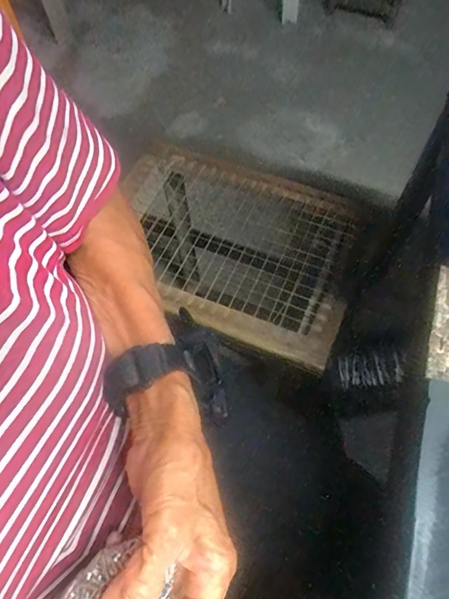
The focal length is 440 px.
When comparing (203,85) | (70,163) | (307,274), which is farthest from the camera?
(203,85)

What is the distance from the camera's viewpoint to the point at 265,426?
20.28 inches

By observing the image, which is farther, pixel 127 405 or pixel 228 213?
pixel 228 213

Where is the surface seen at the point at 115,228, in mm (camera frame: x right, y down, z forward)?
(-76, -49, 307)

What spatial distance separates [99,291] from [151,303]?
0.04m

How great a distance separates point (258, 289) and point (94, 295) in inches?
9.89

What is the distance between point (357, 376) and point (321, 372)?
0.124 feet

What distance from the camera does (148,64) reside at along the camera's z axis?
55.84 inches

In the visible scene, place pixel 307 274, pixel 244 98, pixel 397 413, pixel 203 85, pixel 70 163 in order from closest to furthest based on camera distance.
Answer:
pixel 70 163 < pixel 397 413 < pixel 307 274 < pixel 244 98 < pixel 203 85

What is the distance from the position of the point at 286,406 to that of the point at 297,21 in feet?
4.15

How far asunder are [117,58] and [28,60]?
1.46 metres

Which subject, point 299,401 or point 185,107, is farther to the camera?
point 185,107

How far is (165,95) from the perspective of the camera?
136.7cm

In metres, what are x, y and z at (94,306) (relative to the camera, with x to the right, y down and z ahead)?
(-0.088, 0.005, 0.297)

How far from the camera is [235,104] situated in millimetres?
1293

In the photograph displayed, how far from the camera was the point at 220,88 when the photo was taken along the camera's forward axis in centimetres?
135.0

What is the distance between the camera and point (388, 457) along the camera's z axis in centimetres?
44.3

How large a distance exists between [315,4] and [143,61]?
55.9 cm

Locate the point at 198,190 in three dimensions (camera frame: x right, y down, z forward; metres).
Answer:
(-0.035, -0.144, 0.581)

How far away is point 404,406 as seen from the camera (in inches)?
16.61

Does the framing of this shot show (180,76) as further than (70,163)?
Yes

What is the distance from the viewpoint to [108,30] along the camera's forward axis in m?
1.50

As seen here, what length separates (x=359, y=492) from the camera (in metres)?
0.47
